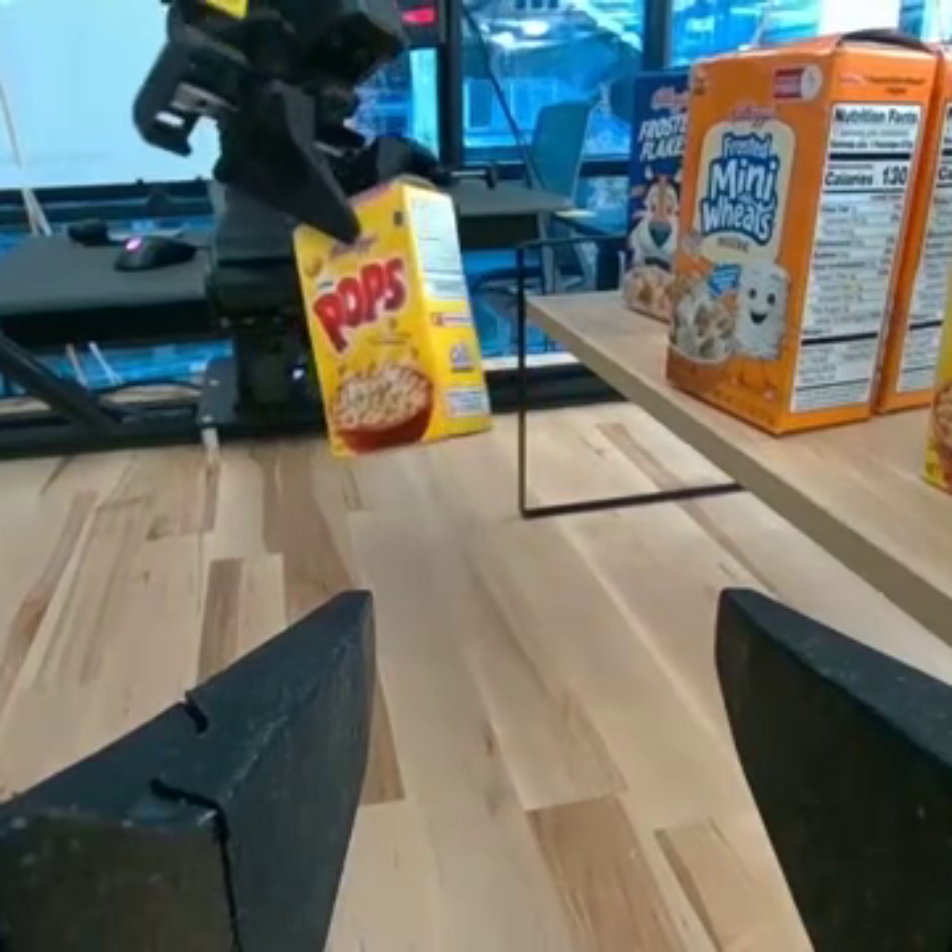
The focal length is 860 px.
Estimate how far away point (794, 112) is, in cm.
26.5
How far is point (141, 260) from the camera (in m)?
1.181
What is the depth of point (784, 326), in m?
0.283
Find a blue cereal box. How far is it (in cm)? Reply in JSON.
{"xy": [662, 88], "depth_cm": 42.3}
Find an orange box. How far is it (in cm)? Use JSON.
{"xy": [810, 107], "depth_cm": 25.8}
